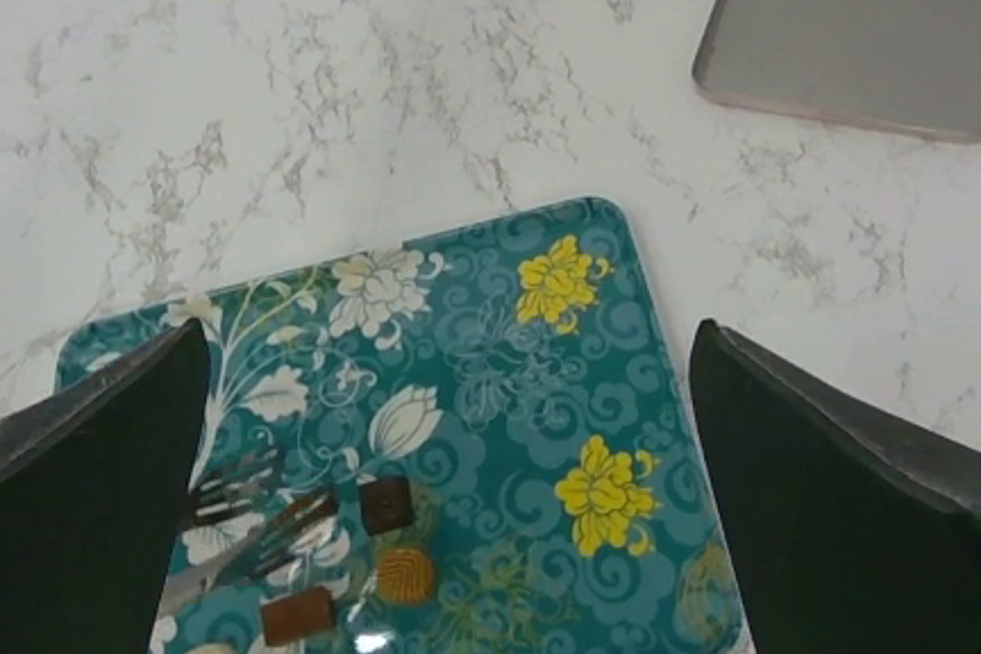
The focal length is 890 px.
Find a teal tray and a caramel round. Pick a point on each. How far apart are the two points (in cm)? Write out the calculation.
Teal tray: at (487, 359), depth ~ 51.5 cm
Caramel round: at (405, 568), depth ~ 44.7 cm
Offset across the image ~ 10.5 cm
Depth offset = 51.5 - 44.7 = 6.8 cm
Distance = sqrt(offset across the image**2 + depth offset**2) = sqrt(10.5**2 + 6.8**2) = 12.5 cm
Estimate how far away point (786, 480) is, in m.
0.107
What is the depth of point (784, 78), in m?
0.574
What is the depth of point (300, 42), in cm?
70.6
